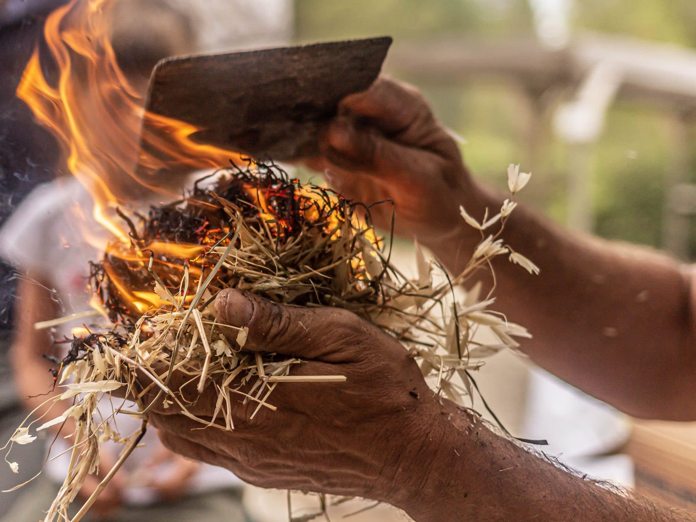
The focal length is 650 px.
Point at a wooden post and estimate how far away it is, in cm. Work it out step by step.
Position in the image: (674, 180)
Endpoints: (676, 256), (678, 111)
Span in the image = sqrt((678 - 676)^2 + (256 - 111)^2) = 145 px
True span: about 80.0 cm
Depth = focal length * true span / span in the image = 650 * 80.0 / 145 = 358.6 cm
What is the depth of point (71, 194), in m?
0.68
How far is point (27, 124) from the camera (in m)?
0.67
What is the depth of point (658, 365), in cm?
81.5
